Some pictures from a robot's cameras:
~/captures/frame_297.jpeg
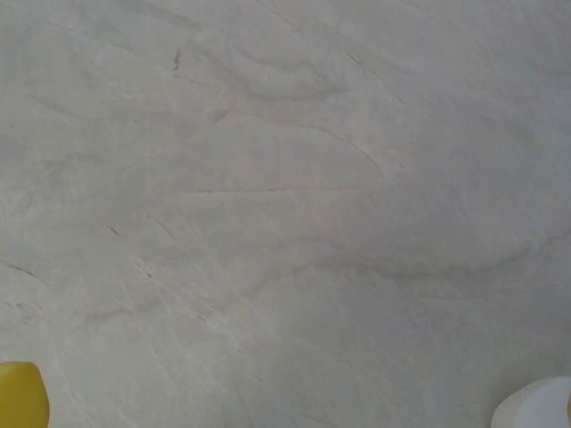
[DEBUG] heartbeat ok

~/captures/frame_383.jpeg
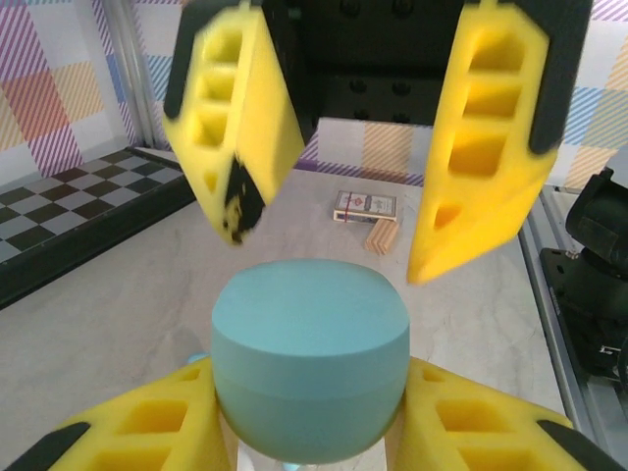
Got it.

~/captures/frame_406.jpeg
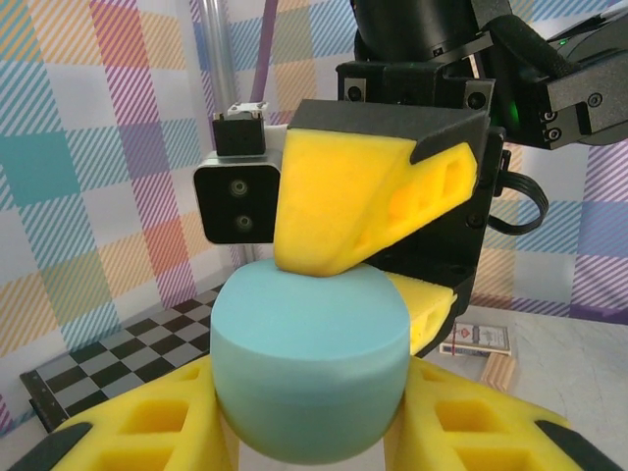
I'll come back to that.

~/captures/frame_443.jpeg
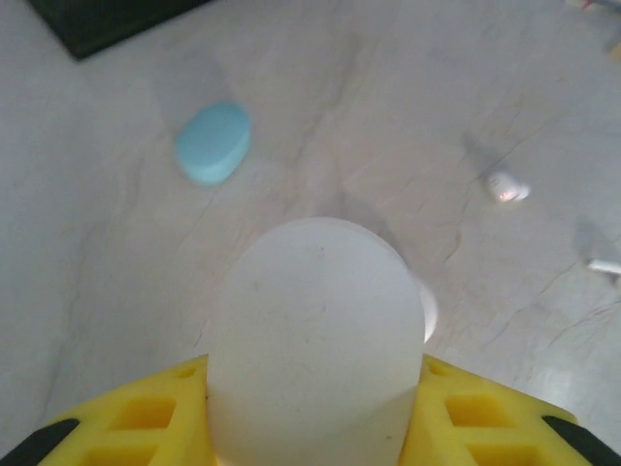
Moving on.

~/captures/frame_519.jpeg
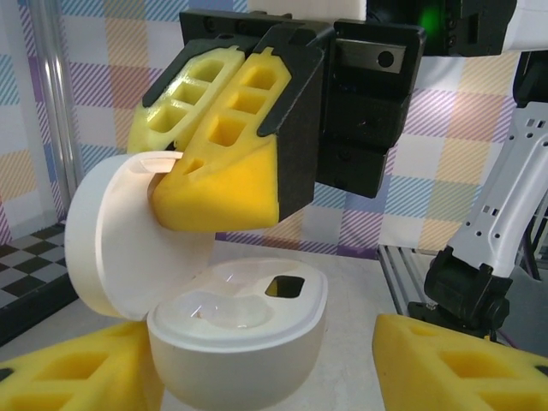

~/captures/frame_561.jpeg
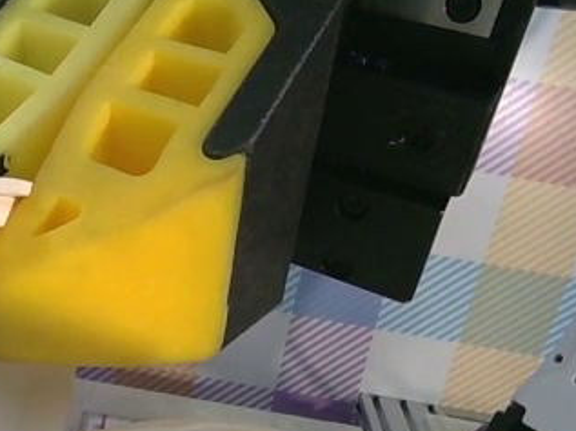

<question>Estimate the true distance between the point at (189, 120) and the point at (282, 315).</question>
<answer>~667 millimeters</answer>
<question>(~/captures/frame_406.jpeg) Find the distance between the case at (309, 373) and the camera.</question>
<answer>Depth: 59 millimeters.</answer>
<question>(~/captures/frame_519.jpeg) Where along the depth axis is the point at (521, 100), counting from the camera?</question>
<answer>372 millimeters from the camera.</answer>
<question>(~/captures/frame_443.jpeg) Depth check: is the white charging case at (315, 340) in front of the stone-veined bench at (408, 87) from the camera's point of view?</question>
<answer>Yes.</answer>
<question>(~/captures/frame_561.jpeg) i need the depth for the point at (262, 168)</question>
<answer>Close to 94 millimeters.</answer>
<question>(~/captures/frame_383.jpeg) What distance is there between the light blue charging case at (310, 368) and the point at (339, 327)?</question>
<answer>It's about 8 millimeters.</answer>
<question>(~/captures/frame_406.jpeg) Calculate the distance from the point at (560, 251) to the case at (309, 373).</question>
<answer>Roughly 702 millimeters in a straight line.</answer>
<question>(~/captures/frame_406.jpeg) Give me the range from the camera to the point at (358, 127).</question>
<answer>About 94 millimeters.</answer>
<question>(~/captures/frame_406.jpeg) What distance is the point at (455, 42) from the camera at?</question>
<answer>About 183 millimeters from the camera.</answer>
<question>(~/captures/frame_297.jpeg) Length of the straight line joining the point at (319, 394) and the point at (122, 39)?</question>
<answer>It comes to 221 millimeters.</answer>
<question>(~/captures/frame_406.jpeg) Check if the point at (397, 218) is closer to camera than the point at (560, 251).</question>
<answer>Yes.</answer>
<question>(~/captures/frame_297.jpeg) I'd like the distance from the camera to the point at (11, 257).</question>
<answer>I'd say 239 millimeters.</answer>
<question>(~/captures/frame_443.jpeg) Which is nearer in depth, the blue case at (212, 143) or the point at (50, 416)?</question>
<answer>The point at (50, 416) is nearer.</answer>
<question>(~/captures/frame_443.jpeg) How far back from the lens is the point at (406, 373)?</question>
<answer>Its depth is about 66 millimeters.</answer>
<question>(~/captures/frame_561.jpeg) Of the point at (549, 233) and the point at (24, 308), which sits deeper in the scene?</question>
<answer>The point at (549, 233).</answer>
